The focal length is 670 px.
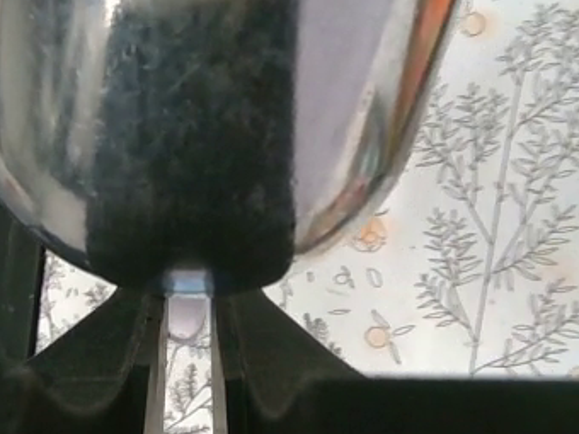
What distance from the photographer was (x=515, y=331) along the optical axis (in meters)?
0.277

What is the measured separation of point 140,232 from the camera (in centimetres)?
7.0

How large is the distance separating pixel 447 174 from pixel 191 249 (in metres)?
0.215

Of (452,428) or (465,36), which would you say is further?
(465,36)

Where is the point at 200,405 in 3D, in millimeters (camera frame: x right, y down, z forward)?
(-43, 90, 323)

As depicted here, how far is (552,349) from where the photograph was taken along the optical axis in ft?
0.902

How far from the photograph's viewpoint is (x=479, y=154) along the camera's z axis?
269 mm

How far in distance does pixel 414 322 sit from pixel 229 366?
8.50 inches

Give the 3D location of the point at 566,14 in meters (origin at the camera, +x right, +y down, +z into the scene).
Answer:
(0.100, -0.074, 0.252)

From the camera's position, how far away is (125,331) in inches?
3.59

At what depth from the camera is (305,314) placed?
30.0cm

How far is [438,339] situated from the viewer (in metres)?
0.286

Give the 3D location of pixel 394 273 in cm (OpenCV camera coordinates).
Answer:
(4.2, 2.3, 28.6)

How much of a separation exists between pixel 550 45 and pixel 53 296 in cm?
25.4

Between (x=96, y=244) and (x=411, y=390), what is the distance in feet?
0.148

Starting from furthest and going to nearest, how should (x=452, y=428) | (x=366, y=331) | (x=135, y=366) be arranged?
(x=366, y=331), (x=135, y=366), (x=452, y=428)

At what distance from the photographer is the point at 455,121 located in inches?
10.58

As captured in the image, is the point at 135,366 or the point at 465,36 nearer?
the point at 135,366

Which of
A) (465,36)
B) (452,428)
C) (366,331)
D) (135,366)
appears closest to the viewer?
(452,428)

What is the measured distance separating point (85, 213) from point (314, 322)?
0.237 m

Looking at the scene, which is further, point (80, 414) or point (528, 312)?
point (528, 312)

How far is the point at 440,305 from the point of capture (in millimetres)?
283

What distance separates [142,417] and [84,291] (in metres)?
0.292
